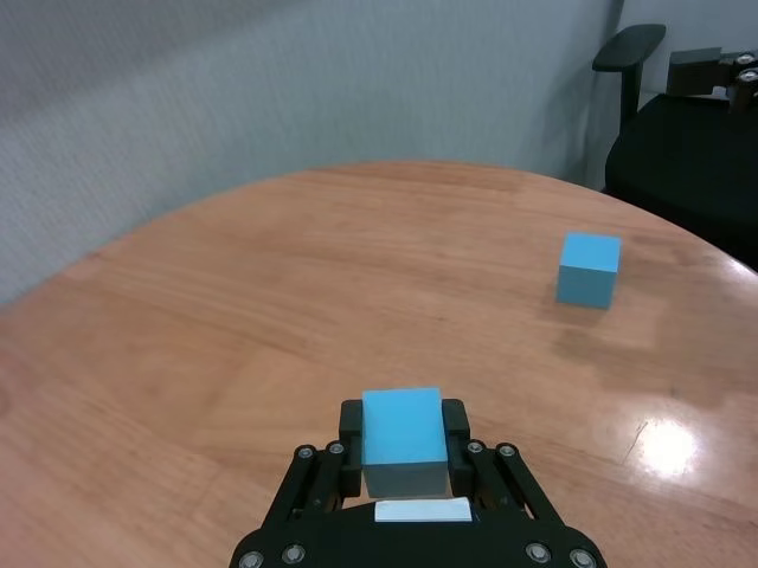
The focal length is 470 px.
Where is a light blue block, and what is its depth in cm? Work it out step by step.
Pixel: (590, 257)
Endpoints: (583, 304), (593, 235)
Size in the image = sqrt((593 - 583)^2 + (304 - 235)^2) = 70 px
Physical size ≈ 4.0 cm
Depth = focal length * physical size / size in the image = 470 * 4.0 / 70 = 26.9 cm
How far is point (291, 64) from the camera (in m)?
0.505
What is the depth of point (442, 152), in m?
0.773
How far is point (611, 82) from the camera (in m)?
1.131
